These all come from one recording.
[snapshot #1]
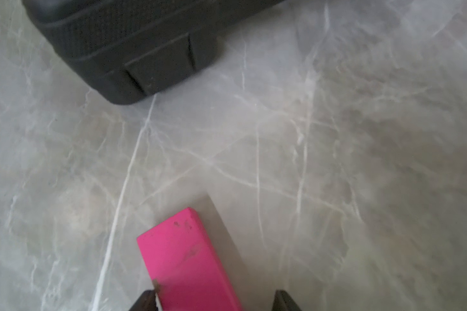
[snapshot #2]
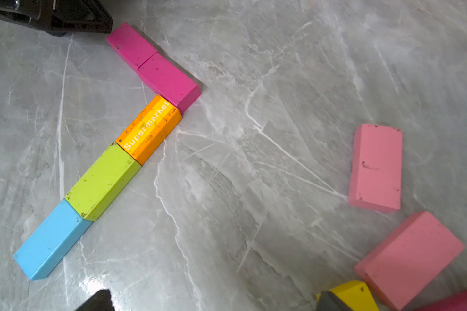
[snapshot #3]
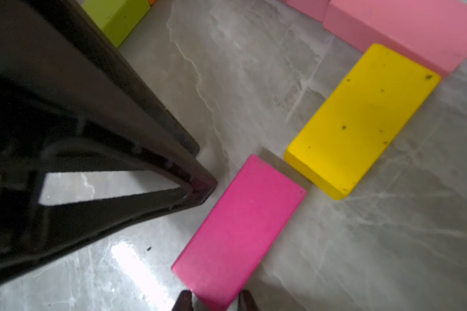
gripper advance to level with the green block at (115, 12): 0.099 m
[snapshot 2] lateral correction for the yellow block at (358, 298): Right
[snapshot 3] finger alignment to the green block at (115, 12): 0.062 m left and 0.115 m up
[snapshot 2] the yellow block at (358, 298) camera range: 0.138 m
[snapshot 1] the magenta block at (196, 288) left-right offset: 0.008 m left
